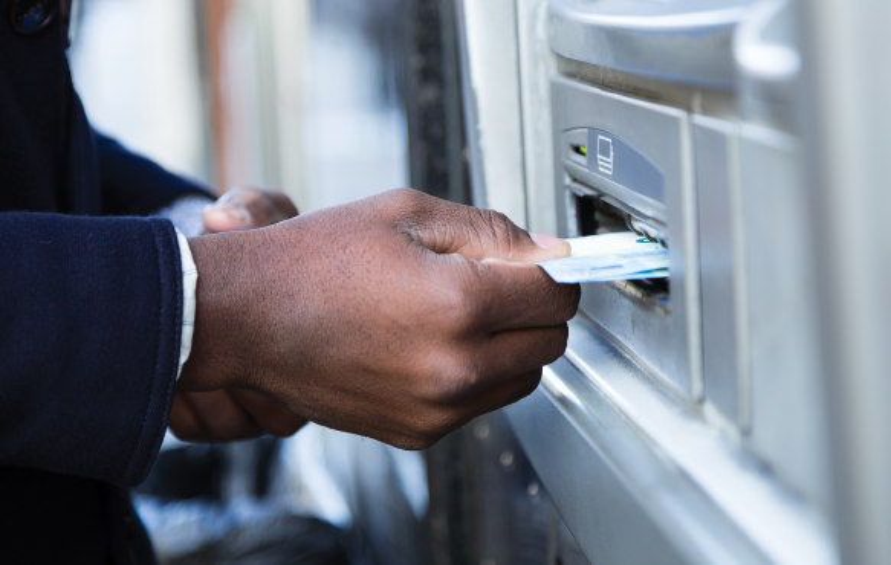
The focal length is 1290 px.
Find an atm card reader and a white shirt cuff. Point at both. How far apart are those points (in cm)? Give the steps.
Atm card reader: at (645, 203), depth ≈ 46.8 cm
White shirt cuff: at (187, 300), depth ≈ 45.9 cm
Difference across the image ≈ 16.8 cm
Depth difference = 46.8 - 45.9 = 0.9 cm
Straight-line distance = √(difference across the image² + depth difference²) = √(16.8² + 0.9²) = 16.8 cm
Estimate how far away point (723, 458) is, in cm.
42.0
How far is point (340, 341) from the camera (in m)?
0.469
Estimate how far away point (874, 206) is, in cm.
31.1
